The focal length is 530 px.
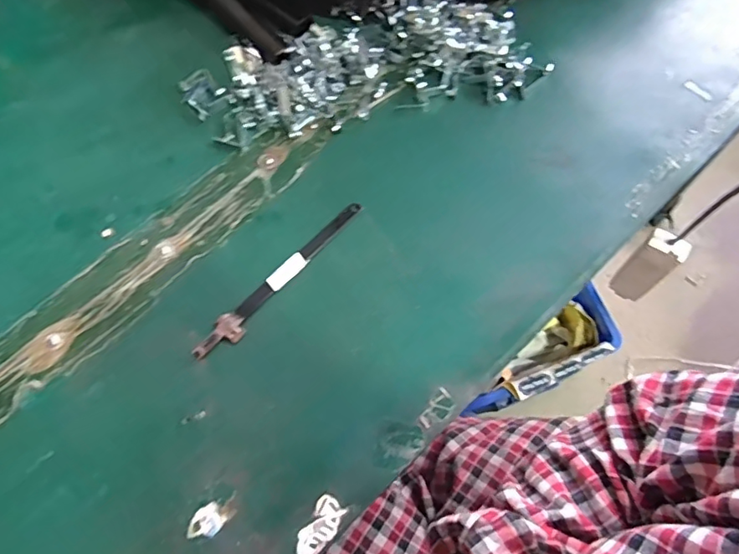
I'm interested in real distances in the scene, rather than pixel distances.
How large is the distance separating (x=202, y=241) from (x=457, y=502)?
32.3cm

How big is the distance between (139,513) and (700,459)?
14.66 inches

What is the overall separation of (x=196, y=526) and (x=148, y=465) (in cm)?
5.8

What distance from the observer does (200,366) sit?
428mm

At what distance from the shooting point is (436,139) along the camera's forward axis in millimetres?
471

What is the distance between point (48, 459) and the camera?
1.370ft

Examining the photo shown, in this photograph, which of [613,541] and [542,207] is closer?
[613,541]

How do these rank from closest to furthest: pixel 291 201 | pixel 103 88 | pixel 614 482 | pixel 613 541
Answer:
1. pixel 613 541
2. pixel 614 482
3. pixel 291 201
4. pixel 103 88

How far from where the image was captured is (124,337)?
1.449 feet

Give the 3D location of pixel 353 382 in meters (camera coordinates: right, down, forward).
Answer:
(-0.011, 0.080, 0.410)

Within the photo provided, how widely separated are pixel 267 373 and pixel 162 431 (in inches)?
3.42

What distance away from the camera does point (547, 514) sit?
347mm

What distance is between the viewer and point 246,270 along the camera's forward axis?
1.476 ft

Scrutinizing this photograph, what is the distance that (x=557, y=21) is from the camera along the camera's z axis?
1.637 feet

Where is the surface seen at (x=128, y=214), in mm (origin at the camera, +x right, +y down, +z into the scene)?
(-207, -54, 481)

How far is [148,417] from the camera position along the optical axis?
1.378 feet

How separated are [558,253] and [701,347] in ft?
2.784

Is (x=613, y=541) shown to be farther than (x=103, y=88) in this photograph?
No

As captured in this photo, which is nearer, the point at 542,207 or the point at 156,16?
the point at 542,207

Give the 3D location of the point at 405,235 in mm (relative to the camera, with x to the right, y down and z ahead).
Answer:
(31, -35, 451)

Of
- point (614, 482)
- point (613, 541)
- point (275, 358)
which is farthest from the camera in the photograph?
point (275, 358)

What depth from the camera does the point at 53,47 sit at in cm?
56.2

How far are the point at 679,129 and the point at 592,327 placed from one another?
1.650 feet
